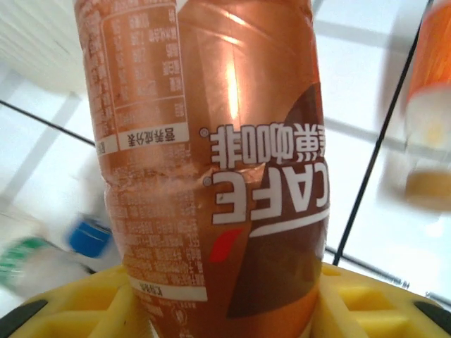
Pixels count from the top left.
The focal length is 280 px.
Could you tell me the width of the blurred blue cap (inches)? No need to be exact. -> 1
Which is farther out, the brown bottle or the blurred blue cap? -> blurred blue cap
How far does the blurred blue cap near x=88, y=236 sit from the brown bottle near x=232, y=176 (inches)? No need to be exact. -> 7
